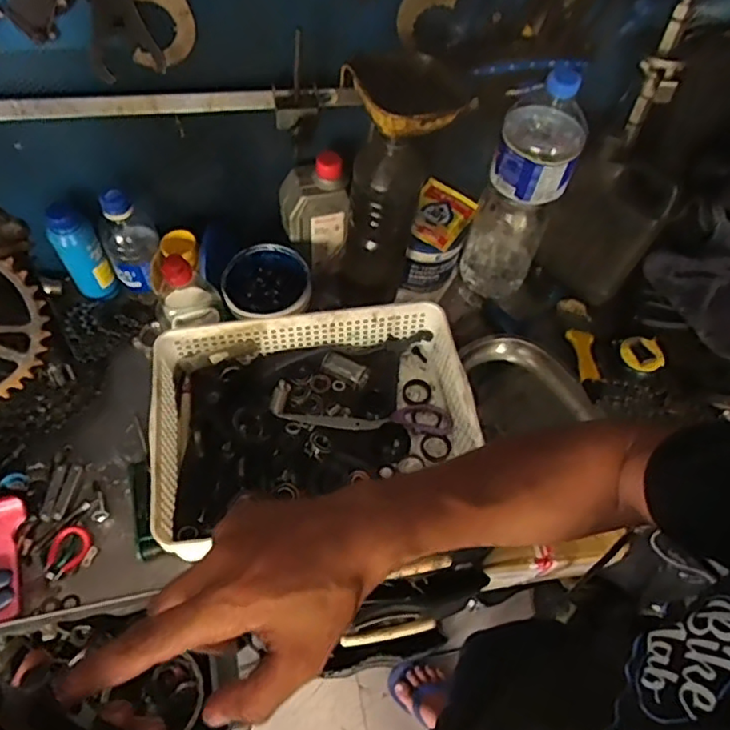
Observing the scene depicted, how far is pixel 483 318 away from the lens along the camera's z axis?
2.651ft

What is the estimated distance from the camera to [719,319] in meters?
0.713

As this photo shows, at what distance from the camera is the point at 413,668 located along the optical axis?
1.308m

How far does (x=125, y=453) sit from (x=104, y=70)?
39.3cm

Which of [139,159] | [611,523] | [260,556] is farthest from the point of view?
[139,159]

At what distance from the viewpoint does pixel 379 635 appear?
2.882ft

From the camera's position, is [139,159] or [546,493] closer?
[546,493]

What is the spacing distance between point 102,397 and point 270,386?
0.631 feet

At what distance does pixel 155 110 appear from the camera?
23.82 inches

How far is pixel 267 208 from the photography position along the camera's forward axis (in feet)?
2.556

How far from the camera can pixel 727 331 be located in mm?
704

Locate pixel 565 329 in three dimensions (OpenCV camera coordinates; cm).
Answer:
(26.0, -4.6, 78.3)

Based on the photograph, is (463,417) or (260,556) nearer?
(260,556)

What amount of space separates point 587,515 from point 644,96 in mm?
523

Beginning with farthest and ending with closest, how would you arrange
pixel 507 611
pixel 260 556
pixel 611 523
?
pixel 507 611 > pixel 611 523 > pixel 260 556

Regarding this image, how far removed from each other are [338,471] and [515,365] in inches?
10.61

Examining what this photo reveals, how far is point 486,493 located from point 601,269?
0.484 metres

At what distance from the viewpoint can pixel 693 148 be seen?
2.455 feet

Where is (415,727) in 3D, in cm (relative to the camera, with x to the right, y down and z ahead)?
(10.4, 75.3, 125.6)

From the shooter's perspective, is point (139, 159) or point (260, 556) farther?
point (139, 159)

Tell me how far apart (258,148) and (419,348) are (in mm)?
311

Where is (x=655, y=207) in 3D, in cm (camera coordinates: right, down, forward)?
(33.7, -18.2, 70.0)

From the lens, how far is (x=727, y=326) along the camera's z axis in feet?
2.320
